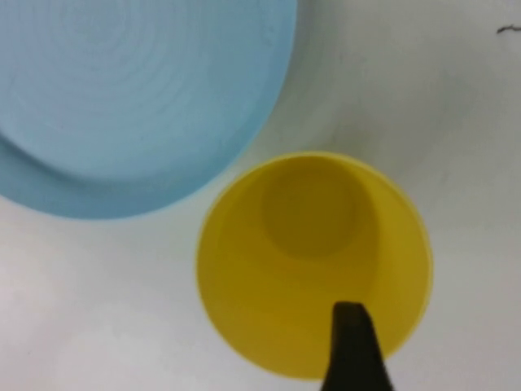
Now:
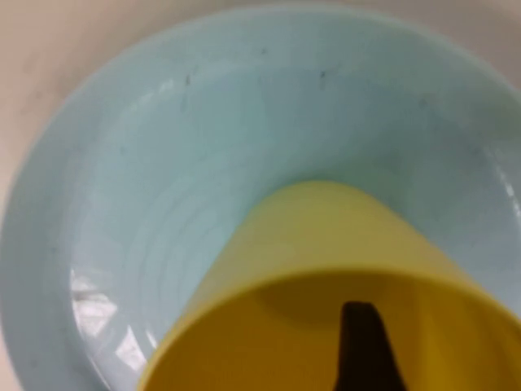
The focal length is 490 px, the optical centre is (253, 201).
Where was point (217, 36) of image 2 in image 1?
out of view
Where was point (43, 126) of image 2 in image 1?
out of view
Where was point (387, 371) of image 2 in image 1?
on the gripper
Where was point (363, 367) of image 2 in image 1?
on the gripper
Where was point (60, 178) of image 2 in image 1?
out of view
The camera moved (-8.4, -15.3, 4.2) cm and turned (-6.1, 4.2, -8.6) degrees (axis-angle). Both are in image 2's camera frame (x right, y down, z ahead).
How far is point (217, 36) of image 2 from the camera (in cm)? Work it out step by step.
Same point in image 1: out of view, so can't triangulate
Estimated depth ≈ 17.5 cm
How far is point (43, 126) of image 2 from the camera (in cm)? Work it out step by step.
Same point in image 1: out of view, so can't triangulate
Estimated depth ≈ 19.4 cm
